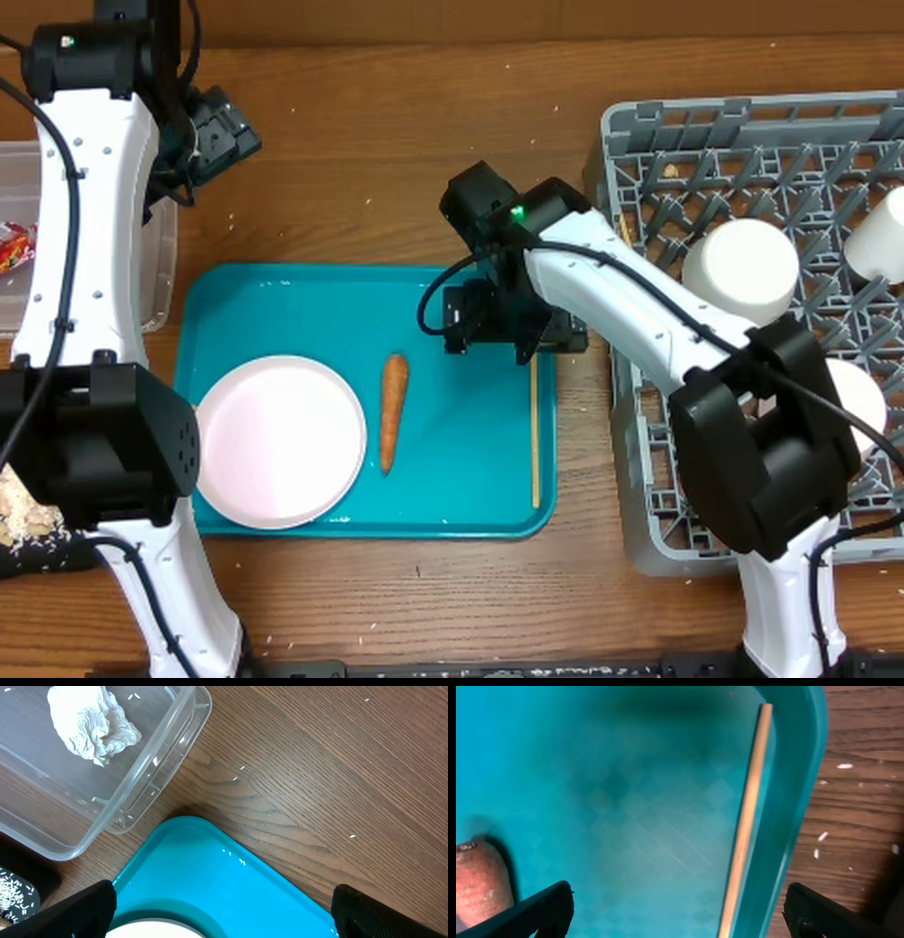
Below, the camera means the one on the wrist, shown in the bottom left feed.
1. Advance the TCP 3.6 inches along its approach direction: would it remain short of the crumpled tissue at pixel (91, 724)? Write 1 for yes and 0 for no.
1
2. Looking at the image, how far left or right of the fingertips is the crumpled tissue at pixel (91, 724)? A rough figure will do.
Left: 5 inches
